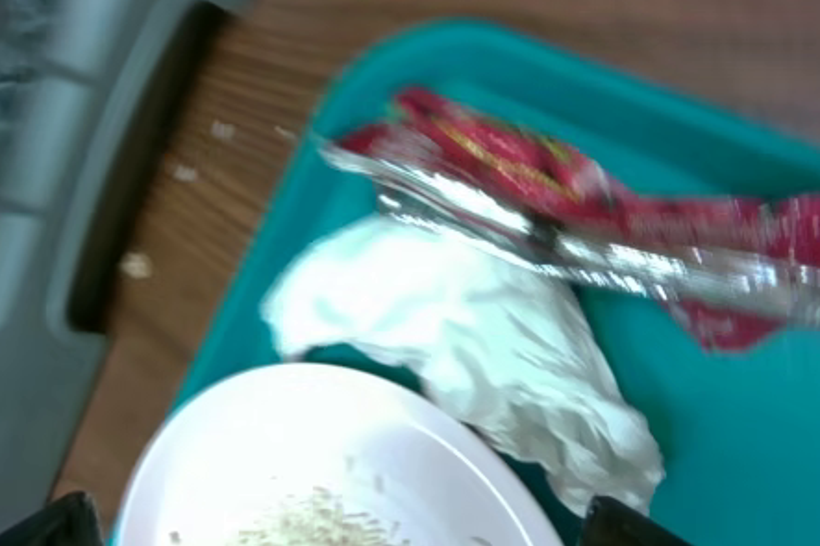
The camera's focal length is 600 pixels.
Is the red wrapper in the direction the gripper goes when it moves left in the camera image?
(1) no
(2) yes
1
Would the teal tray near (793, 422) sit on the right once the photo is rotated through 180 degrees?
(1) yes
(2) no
2
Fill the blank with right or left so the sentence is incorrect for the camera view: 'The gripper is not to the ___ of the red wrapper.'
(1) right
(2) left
2
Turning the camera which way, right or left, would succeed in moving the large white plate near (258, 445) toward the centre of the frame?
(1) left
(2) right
1
